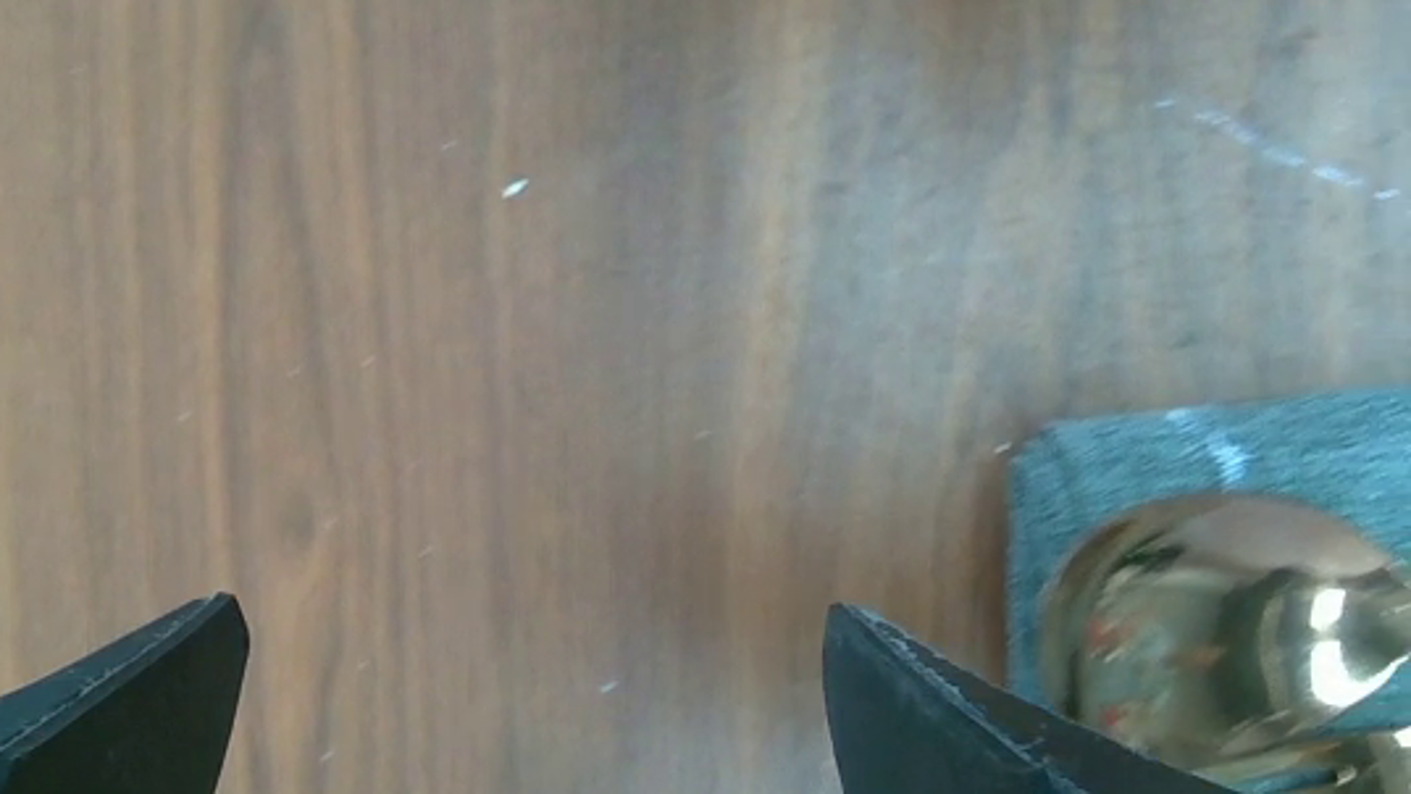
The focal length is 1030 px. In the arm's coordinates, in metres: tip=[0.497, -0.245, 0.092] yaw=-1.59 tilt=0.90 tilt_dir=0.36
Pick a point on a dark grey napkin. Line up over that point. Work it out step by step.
Dark grey napkin: pixel (1333, 450)
Where the gripper would land: (691, 569)
Offset right in the picture ~ 0.108 m
Offset up in the picture ~ 0.026 m
Picture right, in the arm's axes = (cos(yaw), sin(yaw)) = (cos(-1.59), sin(-1.59)) = (-0.019, -1.000)
Picture up, in the arm's axes = (-sin(yaw), cos(yaw)) = (1.000, -0.019)
Move = offset right * picture right + offset up * picture up = 0.108 * (-0.019, -1.000) + 0.026 * (1.000, -0.019) = (0.024, -0.108) m
Goal = tip + move = (0.497, -0.245) + (0.024, -0.108) = (0.521, -0.353) m
Length of the move = sqrt(0.024**2 + (-0.108)**2) = 0.111 m
Already lined up (within 0.02 m)? 0.111 >= 0.02, so no
